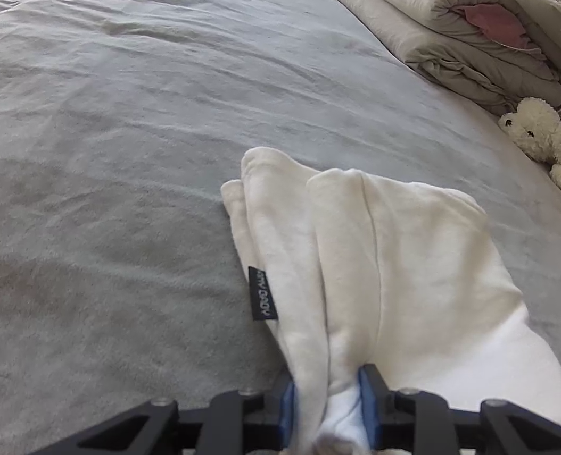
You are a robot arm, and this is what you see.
> When you look at this photo, can you tell me which of the two, the surface at (42, 120) or the surface at (462, 174), is positioned farther away from the camera that took it?
The surface at (462, 174)
> What's the additional depth of the surface at (135, 212) compared with the surface at (165, 421)? No need to be exact.
Approx. 11 centimeters
> Could you estimate how far the surface at (419, 359) is from the camera? No need to be exact.
Approx. 17 centimeters
> Tell me how far into the scene the surface at (455, 371) sits, measured from the camera. No need to be exact.
Approx. 16 centimeters
> Quick one: depth of the surface at (223, 333)? No need to be exact.
Approx. 16 centimeters
> How much is the distance from the surface at (419, 359) to the surface at (455, 371)? No need to be exact.
Approx. 2 centimeters
